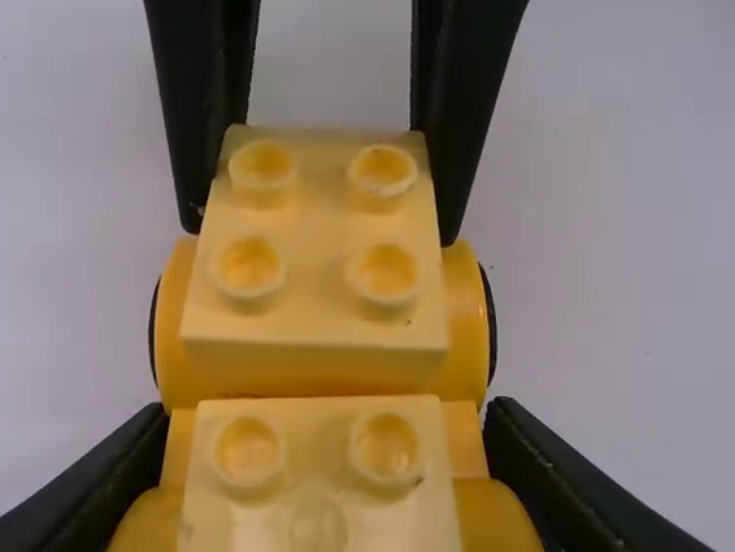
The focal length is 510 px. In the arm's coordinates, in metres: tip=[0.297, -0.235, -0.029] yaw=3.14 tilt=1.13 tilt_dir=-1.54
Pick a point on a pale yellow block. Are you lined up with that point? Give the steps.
Pale yellow block: pixel (317, 476)
Where the gripper would land if it went straight down: (333, 429)
Gap right in the picture ≈ 0.000 m
Gap up in the picture ≈ -0.016 m
Picture right, in the arm's axes = (cos(yaw), sin(yaw)) = (cos(3.14), sin(3.14)) = (-1.000, 0.002)
Picture up, in the arm's axes = (-sin(yaw), cos(yaw)) = (-0.002, -1.000)
Move = gap right × picture right + gap up × picture up = 0.000 × (-1.000, 0.002) + (-0.016) × (-0.002, -1.000) = (0.000, 0.016) m
New position = tip + move = (0.297, -0.235) + (0.000, 0.016) = (0.297, -0.219) m
Distance to move = √(0.000² + 0.016²) = 0.016 m
Lined up (within 0.02 m)? 0.016 < 0.02, so yes
